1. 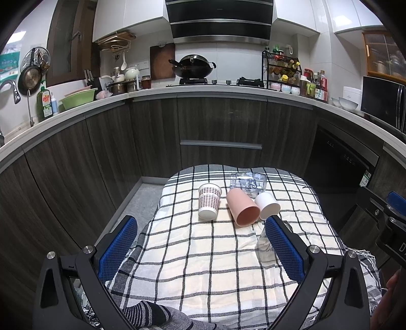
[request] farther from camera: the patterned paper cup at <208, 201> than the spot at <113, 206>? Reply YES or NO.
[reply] NO
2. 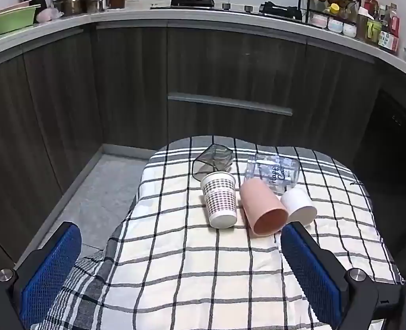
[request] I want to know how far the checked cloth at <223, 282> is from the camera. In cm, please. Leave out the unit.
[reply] 36.5
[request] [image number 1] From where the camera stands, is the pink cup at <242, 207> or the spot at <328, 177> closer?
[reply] pink cup at <242, 207>
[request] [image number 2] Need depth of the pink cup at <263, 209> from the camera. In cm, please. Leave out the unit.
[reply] 41.6
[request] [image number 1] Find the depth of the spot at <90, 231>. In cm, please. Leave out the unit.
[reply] 67.9
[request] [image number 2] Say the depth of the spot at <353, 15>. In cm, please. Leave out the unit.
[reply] 99.3
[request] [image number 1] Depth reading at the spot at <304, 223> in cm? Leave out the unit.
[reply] 39.2
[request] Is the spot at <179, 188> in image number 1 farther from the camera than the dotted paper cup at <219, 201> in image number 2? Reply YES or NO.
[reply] YES
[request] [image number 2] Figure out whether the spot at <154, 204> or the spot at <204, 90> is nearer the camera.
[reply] spot at <154, 204>
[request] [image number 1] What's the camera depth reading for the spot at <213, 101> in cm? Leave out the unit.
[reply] 92.5
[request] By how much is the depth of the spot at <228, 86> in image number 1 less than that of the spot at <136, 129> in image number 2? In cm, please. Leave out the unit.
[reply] 38.3
